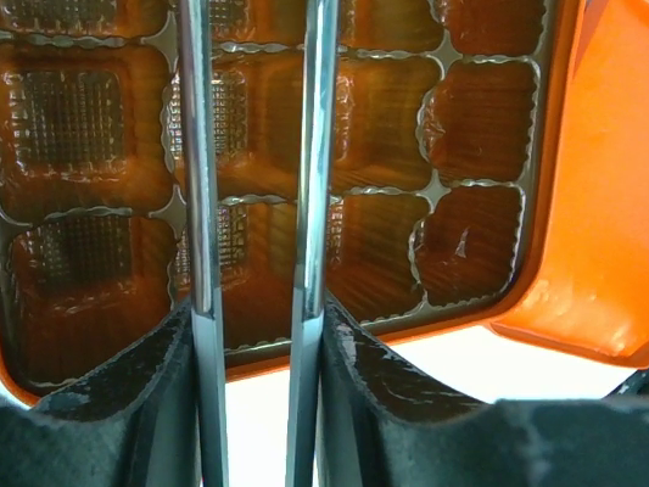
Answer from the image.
**Let me know the depth of the spot at pixel (492, 387). A rough figure will do.**
31 cm

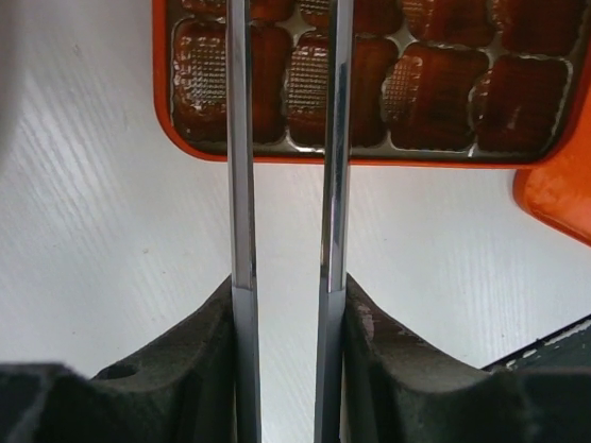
**Let me know the depth of the spot at pixel (223, 236). A rough figure will do.**
24 cm

